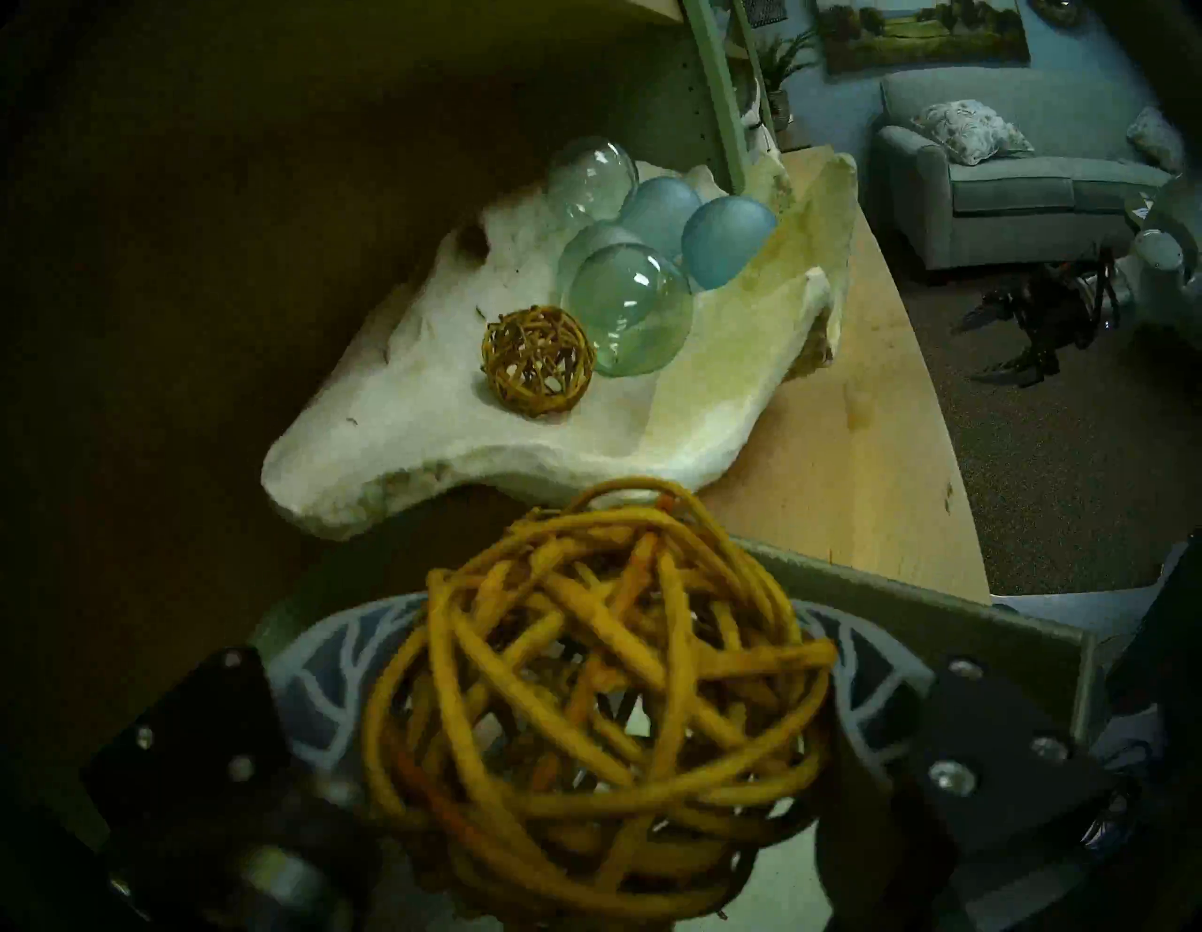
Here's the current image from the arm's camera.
From the image, the width of the rattan ball at (x=540, y=357) is estimated at 0.075 meters.
In camera coordinates, the rattan ball at (x=540, y=357) has a depth of 0.301 meters.
